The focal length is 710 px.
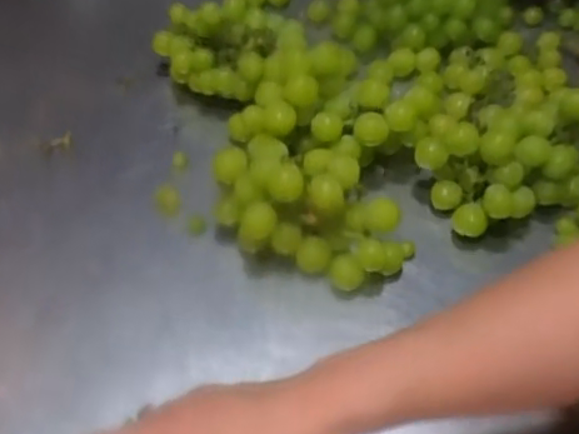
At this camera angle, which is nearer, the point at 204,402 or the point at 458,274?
the point at 204,402

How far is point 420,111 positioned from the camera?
583mm

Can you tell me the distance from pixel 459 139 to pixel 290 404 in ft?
0.979

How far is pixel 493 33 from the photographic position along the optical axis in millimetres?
712

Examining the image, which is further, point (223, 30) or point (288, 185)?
point (223, 30)

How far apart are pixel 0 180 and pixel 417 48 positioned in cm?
41.1

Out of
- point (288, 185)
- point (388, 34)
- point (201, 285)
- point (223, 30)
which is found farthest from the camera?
point (388, 34)

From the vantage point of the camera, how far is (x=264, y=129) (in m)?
0.581

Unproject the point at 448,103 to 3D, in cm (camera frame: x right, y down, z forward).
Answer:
(14.5, -10.4, 65.5)

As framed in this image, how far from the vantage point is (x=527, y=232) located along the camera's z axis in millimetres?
571

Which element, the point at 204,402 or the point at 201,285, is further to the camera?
the point at 201,285

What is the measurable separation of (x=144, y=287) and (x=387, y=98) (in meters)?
0.254

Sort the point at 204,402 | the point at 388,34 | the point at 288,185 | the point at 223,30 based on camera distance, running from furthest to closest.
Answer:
1. the point at 388,34
2. the point at 223,30
3. the point at 288,185
4. the point at 204,402

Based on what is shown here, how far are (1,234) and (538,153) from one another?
1.479 feet

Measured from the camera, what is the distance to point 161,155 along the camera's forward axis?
2.116ft

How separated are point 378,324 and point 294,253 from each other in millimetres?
84

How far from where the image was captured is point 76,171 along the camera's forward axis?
2.169 ft

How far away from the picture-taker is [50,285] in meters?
0.580

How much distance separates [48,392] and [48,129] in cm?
27.5

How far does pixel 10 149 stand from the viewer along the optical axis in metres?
0.667

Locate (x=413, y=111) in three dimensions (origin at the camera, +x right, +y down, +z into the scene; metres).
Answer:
(0.099, -0.084, 0.573)

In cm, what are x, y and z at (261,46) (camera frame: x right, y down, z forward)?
(-2.5, -15.3, 63.9)

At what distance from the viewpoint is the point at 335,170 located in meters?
0.522
